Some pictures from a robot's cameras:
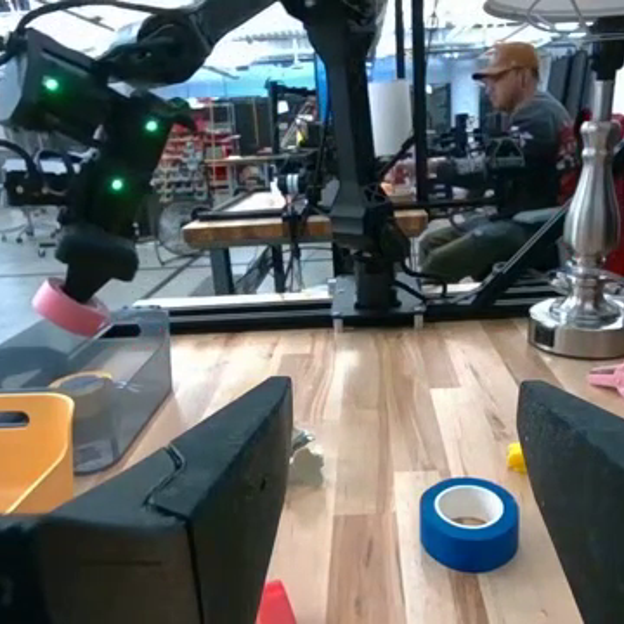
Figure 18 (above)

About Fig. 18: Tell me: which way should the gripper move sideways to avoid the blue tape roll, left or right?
left
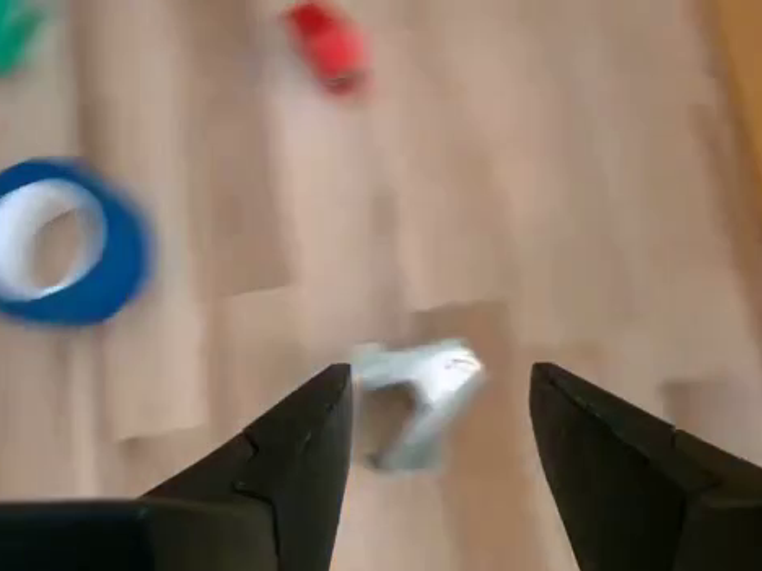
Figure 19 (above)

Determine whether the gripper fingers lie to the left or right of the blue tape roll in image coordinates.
right
